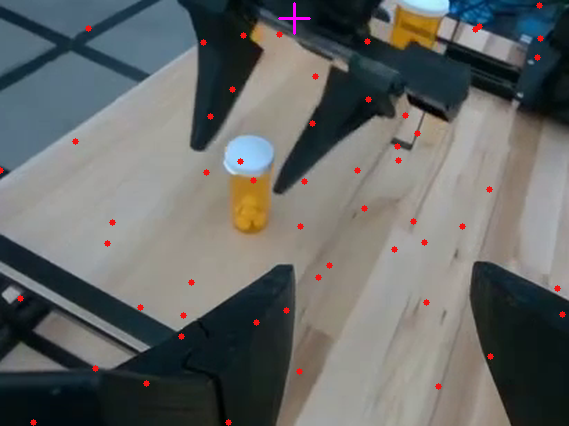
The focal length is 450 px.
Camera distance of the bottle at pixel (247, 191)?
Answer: about 25.5 centimetres
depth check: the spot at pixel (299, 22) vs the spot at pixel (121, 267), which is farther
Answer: the spot at pixel (121, 267)
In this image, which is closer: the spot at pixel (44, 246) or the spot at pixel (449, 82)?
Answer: the spot at pixel (449, 82)
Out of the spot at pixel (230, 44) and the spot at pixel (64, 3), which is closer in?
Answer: the spot at pixel (230, 44)
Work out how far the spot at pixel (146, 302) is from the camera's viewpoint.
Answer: about 25.6 centimetres
